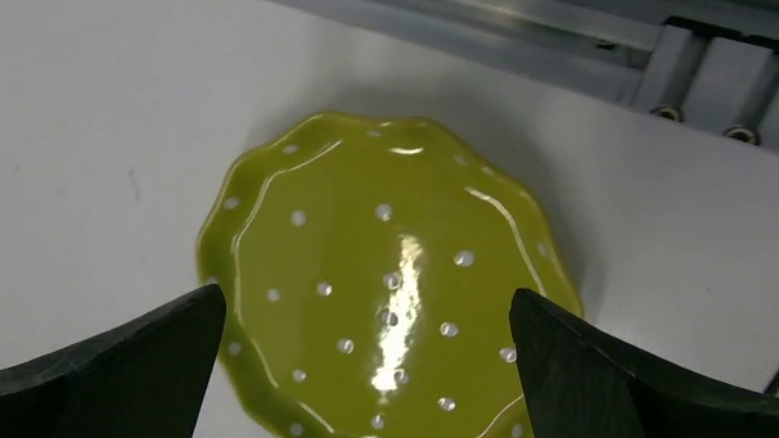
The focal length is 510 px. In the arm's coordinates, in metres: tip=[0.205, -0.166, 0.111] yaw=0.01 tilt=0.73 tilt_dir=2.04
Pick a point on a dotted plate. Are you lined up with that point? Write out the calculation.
Dotted plate: at (368, 249)
Where the gripper would land if lowered vertically: (449, 232)
Error right in the picture ≈ -0.041 m
Error up in the picture ≈ -0.012 m
Picture right, in the arm's axes = (cos(yaw), sin(yaw)) = (cos(0.01), sin(0.01)) = (1.000, 0.010)
Picture up, in the arm's axes = (-sin(yaw), cos(yaw)) = (-0.010, 1.000)
Move = error right × picture right + error up × picture up = -0.041 × (1.000, 0.010) + (-0.012) × (-0.010, 1.000) = (-0.041, -0.012) m
Goal = tip + move = (0.205, -0.166) + (-0.041, -0.012) = (0.164, -0.178) m
Distance to move = √((-0.041)² + (-0.012)²) = 0.043 m
Lined up (within 0.02 m)? 0.043 ≥ 0.02, so no
